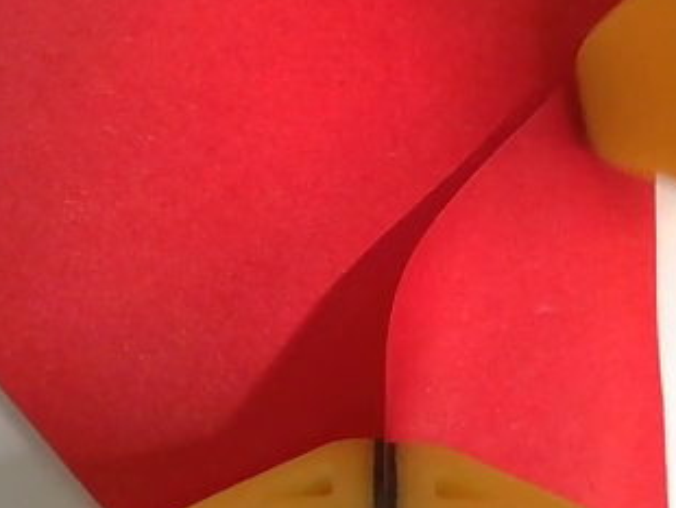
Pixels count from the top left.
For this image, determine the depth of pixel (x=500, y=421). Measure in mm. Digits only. 102
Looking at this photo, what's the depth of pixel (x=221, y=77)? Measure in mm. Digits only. 99
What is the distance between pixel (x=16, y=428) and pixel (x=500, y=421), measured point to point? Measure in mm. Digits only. 53
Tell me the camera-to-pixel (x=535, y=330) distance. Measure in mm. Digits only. 105
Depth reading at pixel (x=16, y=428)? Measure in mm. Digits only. 90
